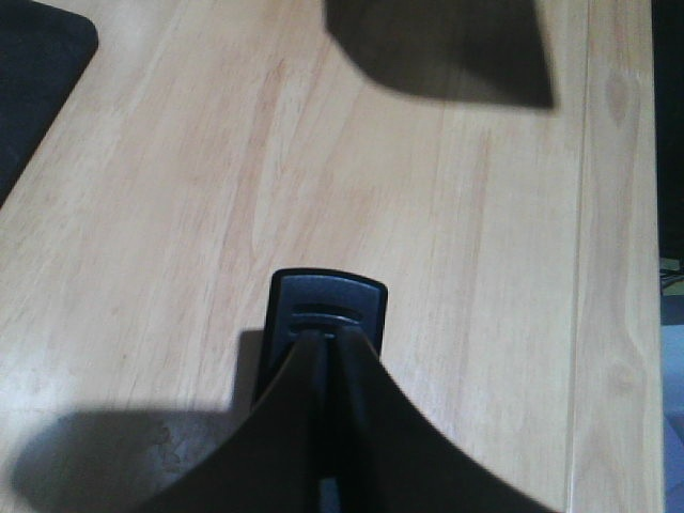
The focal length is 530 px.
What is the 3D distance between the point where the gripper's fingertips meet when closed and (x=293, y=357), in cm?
2.2

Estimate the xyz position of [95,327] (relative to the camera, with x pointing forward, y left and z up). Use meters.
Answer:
(0.207, 0.091, -0.036)

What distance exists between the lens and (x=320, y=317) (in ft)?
0.439

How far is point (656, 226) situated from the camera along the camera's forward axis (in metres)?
0.256

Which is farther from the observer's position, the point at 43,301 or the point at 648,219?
the point at 648,219

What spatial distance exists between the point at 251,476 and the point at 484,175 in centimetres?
21.7

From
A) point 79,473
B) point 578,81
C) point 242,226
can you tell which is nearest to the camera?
point 79,473

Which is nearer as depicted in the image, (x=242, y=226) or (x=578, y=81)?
(x=242, y=226)

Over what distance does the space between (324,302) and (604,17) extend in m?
0.278

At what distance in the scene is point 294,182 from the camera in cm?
24.1

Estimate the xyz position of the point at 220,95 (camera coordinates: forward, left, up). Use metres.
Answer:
(0.252, 0.052, 0.067)

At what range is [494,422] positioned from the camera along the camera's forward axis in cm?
21.4

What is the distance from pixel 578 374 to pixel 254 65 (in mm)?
205

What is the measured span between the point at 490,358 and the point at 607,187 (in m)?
0.110

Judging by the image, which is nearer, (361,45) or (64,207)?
(64,207)

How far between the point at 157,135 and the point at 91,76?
44 millimetres

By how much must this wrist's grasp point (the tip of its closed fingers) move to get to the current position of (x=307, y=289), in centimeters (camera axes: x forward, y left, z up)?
(1.3, 0.6, 1.6)

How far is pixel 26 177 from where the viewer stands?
225 mm

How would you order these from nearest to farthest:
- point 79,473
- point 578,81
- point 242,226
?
point 79,473, point 242,226, point 578,81

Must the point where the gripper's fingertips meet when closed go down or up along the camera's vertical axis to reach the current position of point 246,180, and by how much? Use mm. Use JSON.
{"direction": "up", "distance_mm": 55}

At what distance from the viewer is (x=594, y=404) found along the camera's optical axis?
22.0 centimetres

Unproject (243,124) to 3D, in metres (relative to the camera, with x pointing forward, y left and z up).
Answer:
(0.248, 0.040, 0.052)

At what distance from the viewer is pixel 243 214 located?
0.759 ft

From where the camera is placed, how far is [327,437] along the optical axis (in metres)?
0.103

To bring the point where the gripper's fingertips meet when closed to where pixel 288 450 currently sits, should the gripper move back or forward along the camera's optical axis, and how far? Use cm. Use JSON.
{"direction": "back", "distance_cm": 5.0}

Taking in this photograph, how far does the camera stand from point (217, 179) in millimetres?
236

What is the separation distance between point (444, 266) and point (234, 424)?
0.110m
